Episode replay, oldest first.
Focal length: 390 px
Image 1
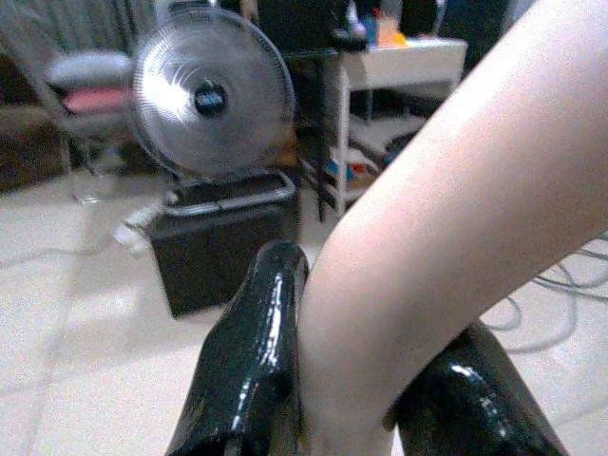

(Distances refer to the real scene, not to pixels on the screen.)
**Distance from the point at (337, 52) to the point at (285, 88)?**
Around 0.295 m, point to point.

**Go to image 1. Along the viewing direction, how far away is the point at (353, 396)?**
Close to 0.061 m.

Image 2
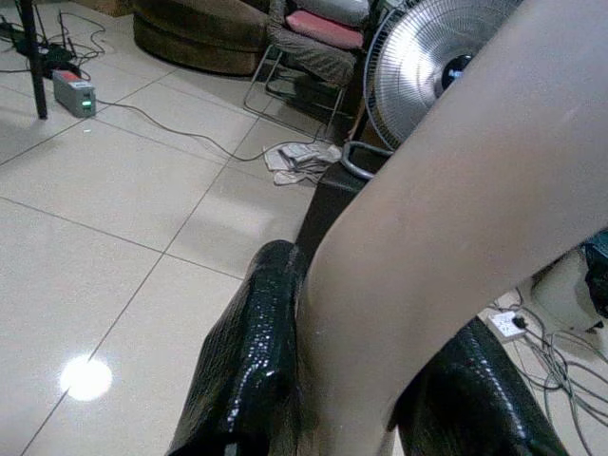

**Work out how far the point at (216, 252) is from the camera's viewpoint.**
It's roughly 1.001 m from the lens.

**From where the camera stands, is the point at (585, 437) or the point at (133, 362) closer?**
The point at (133, 362) is nearer the lens.

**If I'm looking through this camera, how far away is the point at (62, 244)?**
Approximately 0.881 m.

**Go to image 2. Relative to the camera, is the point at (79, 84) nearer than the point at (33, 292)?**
No

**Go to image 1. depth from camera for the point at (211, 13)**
Depth: 0.940 m.

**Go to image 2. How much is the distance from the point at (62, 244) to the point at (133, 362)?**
I get 0.343 m.

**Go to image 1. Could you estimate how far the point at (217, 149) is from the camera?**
Approximately 1.005 m.

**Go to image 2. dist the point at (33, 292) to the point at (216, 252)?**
Straight line: 0.395 m.

